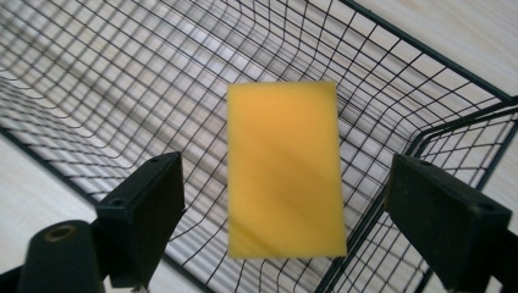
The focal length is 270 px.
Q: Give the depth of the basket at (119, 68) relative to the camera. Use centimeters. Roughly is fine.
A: 21
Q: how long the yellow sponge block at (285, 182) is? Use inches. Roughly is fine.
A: 4
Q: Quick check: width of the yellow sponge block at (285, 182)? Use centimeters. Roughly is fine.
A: 7
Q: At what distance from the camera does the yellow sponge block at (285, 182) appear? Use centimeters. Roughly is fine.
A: 16
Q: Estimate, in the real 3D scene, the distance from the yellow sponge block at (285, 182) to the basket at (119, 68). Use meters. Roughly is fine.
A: 0.16
